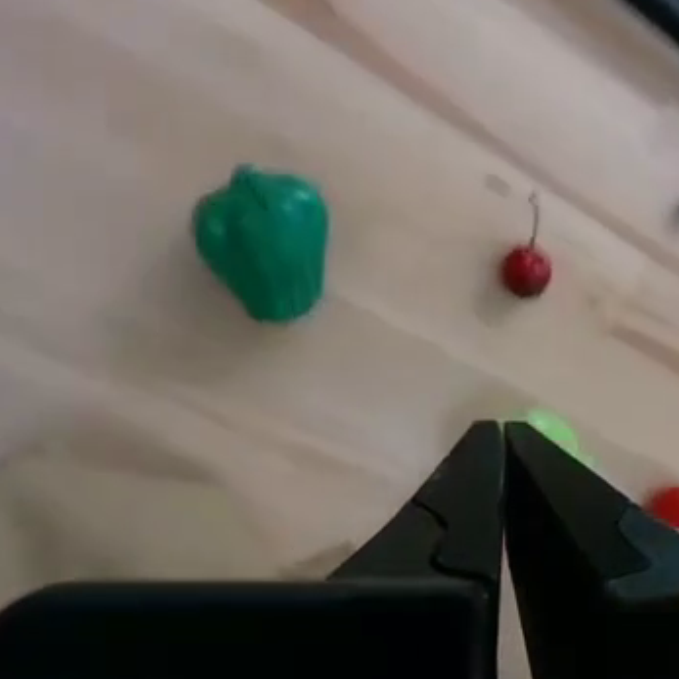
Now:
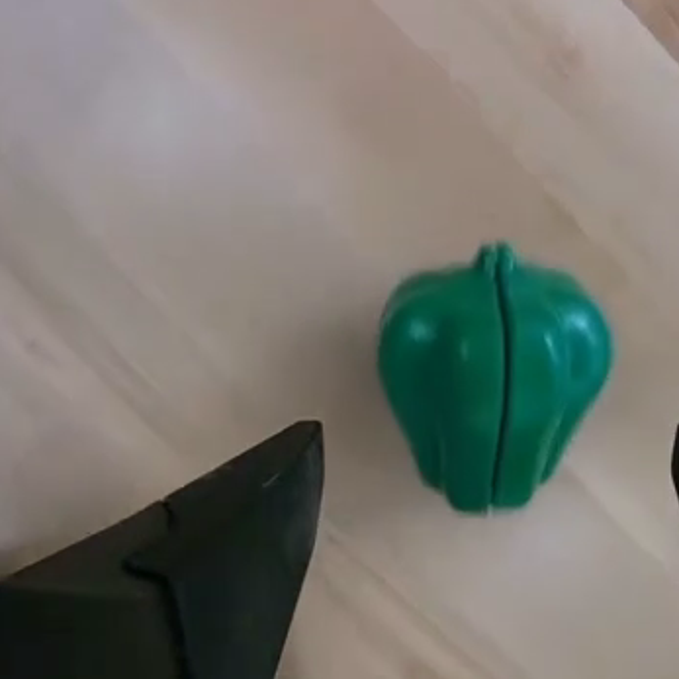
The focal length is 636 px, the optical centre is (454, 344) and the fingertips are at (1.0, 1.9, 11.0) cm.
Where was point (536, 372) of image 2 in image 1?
[287, 225]
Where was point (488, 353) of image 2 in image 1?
[257, 222]
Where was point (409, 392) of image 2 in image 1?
[222, 261]
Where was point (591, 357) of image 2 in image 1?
[315, 208]
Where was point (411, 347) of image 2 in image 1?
[215, 235]
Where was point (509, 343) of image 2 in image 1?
[268, 214]
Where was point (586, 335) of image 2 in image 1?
[308, 199]
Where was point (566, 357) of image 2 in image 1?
[300, 212]
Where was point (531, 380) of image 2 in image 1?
[285, 230]
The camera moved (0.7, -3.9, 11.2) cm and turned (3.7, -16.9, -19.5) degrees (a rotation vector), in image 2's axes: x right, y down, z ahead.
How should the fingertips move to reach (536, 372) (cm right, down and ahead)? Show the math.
Match in image 1: (287, 225)
Lens distortion: small
Without the rotation = (287, 225) rotated by (-3.7, 16.9, 19.5) degrees = (516, 253)
Shift in y = 253 - 372 = -119 px
Pixels from centre = 253 - 344 = -91 px
Depth = (focal length * move down - pixels from centre * move ahead) / shift = (636 * (-3.9) - (-91) * 11.2) / (-119) = (-2480.4 - (-1019.2)) / (-119) = -1461.2 / (-119) = 12.3 cm
Right of the camera = (x - centre x) * depth / focal length = (536 - 454) * 12.3 / 636 = 1.6 cm
Down from the camera = (y - centre y) * depth / focal length = (372 - 344) * 12.3 / 636 = 0.5 cm
From the fingertips = (right, down, depth) - fingertips = (1.6, 0.5, 12.3) - (1.0, 1.9, 11.0) = (0.6, -1.4, 1.3) cm
If I closed now, would that point be between the fingertips? no
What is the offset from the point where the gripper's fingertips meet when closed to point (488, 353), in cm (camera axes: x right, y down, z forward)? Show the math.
Match in image 1: (257, 222)
Lens distortion: small
Without the rotation = (257, 222) rotated by (-3.7, 16.9, 19.5) degrees = (490, 242)
Shift in y = 242 - 353 = -111 px
Pixels from centre = 242 - 344 = -102 px
Depth = (focal length * move down - pixels from centre * move ahead) / shift = (636 * (-3.9) - (-102) * 11.2) / (-111) = (-2480.4 - (-1142.4)) / (-111) = -1338 / (-111) = 12.1 cm
Right of the camera = (x - centre x) * depth / focal length = (488 - 454) * 12.1 / 636 = 0.6 cm
Down from the camera = (y - centre y) * depth / focal length = (353 - 344) * 12.1 / 636 = 0.2 cm
From the fingertips = (right, down, depth) - fingertips = (0.6, 0.2, 12.1) - (1.0, 1.9, 11.0) = (-0.4, -1.7, 1.1) cm
If I closed now, would that point be between the fingertips? no
